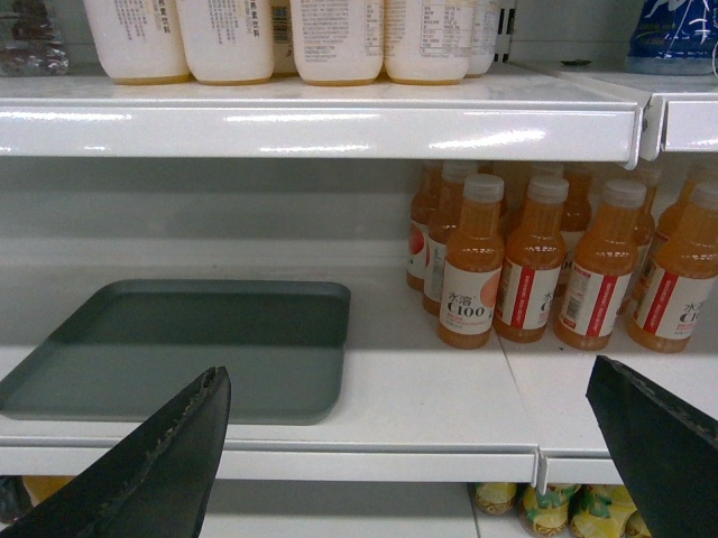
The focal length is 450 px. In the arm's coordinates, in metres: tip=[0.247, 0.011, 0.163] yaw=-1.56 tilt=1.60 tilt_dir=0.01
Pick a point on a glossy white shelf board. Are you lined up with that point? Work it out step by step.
Glossy white shelf board: pixel (517, 114)
Where the gripper would land if lowered vertically: below the picture
Error right in the picture: about 0.077 m
Error up in the picture: about 0.201 m
Picture right, in the arm's axes = (cos(yaw), sin(yaw)) = (cos(-1.56), sin(-1.56)) = (0.011, -1.000)
Picture up, in the arm's axes = (-sin(yaw), cos(yaw)) = (1.000, 0.011)
Move = error right * picture right + error up * picture up = 0.077 * (0.011, -1.000) + 0.201 * (1.000, 0.011) = (0.202, -0.075) m
Target = tip + move = (0.247, 0.011) + (0.202, -0.075) = (0.449, -0.064) m
Length of the move = sqrt(0.202^2 + (-0.075)^2) = 0.215 m
Lined up (within 0.02 m)? 0.215 >= 0.02, so no
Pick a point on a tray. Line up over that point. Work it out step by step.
Tray: pixel (285, 370)
Where the gripper would land if lowered vertically: below the picture
Error right in the picture: about -0.098 m
Error up in the picture: about 0.303 m
Picture right, in the arm's axes = (cos(yaw), sin(yaw)) = (cos(-1.56), sin(-1.56)) = (0.011, -1.000)
Picture up, in the arm's axes = (-sin(yaw), cos(yaw)) = (1.000, 0.011)
Move = error right * picture right + error up * picture up = -0.098 * (0.011, -1.000) + 0.303 * (1.000, 0.011) = (0.302, 0.101) m
Target = tip + move = (0.247, 0.011) + (0.302, 0.101) = (0.549, 0.112) m
Length of the move = sqrt(0.302^2 + 0.101^2) = 0.318 m
Lined up to begin with (within 0.02 m)? 0.318 >= 0.02, so no
